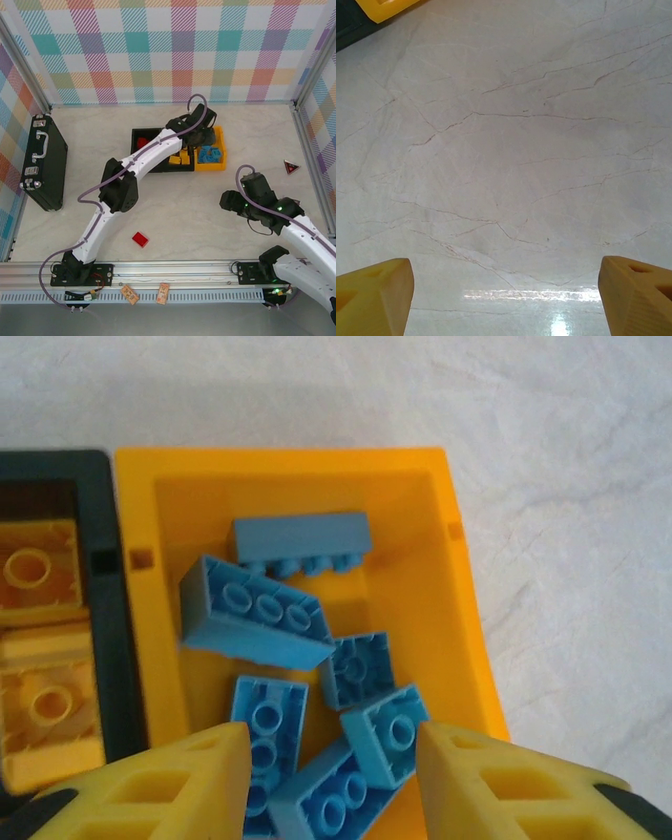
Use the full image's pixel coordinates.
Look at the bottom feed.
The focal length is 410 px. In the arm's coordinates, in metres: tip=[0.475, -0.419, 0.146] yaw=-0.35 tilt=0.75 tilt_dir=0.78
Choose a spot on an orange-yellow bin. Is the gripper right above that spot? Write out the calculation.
Orange-yellow bin: pixel (285, 461)
Spot straight below the gripper: (256, 714)
Offset right in the picture ≈ -0.002 m
Offset up in the picture ≈ 0.088 m
Picture right, in the arm's axes = (cos(yaw), sin(yaw)) = (cos(-0.35), sin(-0.35)) = (0.939, -0.343)
Picture up, in the arm's axes = (-sin(yaw), cos(yaw)) = (0.343, 0.939)
Move = offset right × picture right + offset up × picture up = -0.002 × (0.939, -0.343) + 0.088 × (0.343, 0.939) = (0.028, 0.083) m
Goal = tip + move = (0.475, -0.419) + (0.028, 0.083) = (0.503, -0.336) m
Length of the move = √(0.028² + 0.083²) = 0.088 m
Lined up (within 0.02 m)? 0.088 ≥ 0.02, so no
